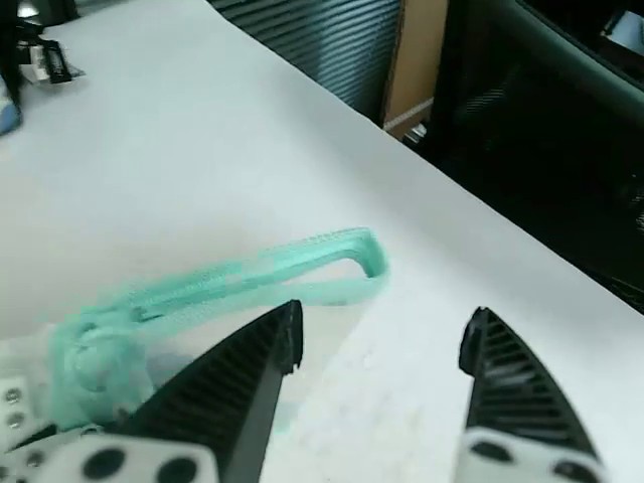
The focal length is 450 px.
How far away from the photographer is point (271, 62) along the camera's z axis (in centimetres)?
57.7

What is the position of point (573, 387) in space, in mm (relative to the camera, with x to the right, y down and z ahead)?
(205, 125, 389)

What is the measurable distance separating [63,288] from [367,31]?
36.33 inches

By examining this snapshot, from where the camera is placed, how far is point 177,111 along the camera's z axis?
500mm

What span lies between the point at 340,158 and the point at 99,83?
0.928 ft

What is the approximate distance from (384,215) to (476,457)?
1.270 feet

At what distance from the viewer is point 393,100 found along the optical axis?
46.43 inches

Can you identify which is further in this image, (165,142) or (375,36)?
(375,36)

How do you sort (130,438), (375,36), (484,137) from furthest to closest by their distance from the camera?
(375,36), (484,137), (130,438)

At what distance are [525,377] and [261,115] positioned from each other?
469 mm

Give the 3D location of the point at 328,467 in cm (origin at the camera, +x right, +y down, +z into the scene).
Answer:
(-0.3, 16.1, 32.4)

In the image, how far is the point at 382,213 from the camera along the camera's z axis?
0.459 m

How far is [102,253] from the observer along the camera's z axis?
388 mm

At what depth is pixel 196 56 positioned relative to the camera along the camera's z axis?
0.561 m

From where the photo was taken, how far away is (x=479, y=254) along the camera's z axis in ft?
1.481

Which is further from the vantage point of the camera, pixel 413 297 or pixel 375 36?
pixel 375 36

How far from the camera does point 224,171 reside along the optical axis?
1.510 feet

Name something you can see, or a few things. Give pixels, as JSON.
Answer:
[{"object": "pouch", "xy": [271, 267]}]
